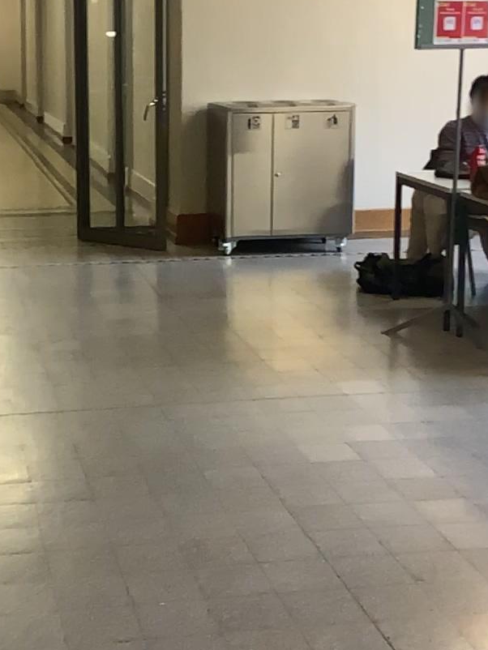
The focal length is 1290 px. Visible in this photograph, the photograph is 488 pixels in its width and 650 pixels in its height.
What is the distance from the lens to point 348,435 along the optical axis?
488cm

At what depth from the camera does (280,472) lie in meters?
4.51

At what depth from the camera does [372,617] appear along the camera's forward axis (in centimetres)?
346

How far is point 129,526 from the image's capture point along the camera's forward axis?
13.2 ft

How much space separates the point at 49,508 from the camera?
415 centimetres

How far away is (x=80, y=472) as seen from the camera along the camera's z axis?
14.7 feet
